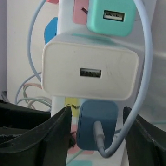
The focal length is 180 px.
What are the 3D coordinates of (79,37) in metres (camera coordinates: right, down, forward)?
(-0.002, -0.031, 0.128)

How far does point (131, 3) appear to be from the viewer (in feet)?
0.363

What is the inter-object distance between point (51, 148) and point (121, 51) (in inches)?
2.54

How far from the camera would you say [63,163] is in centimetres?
11.7

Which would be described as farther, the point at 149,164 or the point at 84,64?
the point at 84,64

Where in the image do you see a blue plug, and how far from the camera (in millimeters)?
(97, 111), 127 millimeters

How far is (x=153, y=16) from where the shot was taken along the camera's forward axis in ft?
0.536

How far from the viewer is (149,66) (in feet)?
0.319

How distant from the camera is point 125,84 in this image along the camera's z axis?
11.1 centimetres

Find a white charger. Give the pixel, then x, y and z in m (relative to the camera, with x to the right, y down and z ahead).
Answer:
(90, 72), at (0.005, -0.006, 0.109)

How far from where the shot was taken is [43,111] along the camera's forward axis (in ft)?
0.685

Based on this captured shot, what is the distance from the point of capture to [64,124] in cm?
12.0

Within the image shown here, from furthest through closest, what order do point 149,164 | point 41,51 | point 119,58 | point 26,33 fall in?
1. point 26,33
2. point 41,51
3. point 119,58
4. point 149,164

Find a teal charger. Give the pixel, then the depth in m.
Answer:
(113, 7), 0.112 m

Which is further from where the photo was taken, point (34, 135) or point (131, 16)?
point (131, 16)

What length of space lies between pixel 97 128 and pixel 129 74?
4.2 centimetres

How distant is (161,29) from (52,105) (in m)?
0.118

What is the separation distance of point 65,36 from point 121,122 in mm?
87

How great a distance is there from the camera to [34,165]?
6.8 cm

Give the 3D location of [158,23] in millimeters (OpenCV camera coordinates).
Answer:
(68, -54, 160)
